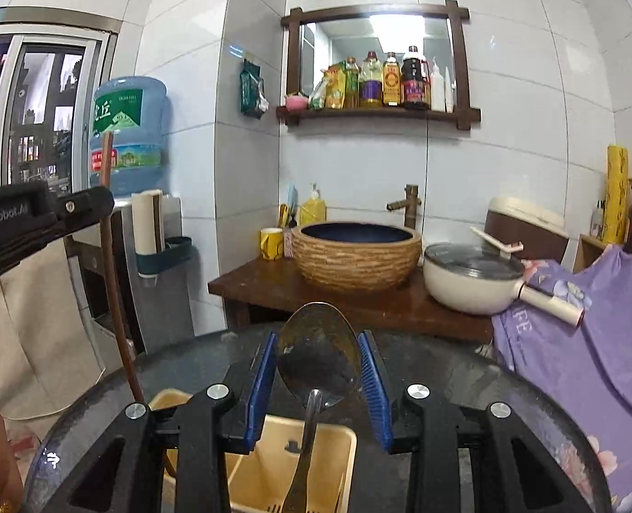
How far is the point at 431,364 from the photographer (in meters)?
0.451

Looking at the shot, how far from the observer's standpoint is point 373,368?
91mm

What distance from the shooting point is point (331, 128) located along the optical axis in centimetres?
102.3

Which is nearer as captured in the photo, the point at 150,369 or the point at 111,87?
the point at 150,369

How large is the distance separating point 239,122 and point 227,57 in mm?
239

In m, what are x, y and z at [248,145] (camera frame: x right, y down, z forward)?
(-0.238, -0.393, 0.919)

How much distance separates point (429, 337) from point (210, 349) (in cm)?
44.1

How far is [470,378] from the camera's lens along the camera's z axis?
398 millimetres

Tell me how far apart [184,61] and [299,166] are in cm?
63.0

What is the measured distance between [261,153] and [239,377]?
1.032 m

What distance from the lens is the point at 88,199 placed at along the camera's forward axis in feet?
0.361

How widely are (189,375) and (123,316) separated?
47.7cm

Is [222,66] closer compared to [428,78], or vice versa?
[222,66]

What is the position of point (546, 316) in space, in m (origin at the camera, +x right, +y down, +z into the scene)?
(0.531, 0.133, 0.477)

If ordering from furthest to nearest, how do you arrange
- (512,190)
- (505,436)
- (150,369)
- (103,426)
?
(512,190) > (150,369) > (103,426) > (505,436)

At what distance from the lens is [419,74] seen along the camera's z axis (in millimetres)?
758

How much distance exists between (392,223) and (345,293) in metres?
0.431

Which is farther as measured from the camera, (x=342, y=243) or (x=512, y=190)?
(x=512, y=190)

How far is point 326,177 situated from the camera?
1.080 metres

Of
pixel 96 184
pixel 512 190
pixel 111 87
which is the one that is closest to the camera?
pixel 111 87

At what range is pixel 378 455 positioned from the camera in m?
0.273

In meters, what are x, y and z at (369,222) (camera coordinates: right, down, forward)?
(0.204, -0.130, 1.059)

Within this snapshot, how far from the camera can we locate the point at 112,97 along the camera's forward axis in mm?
570
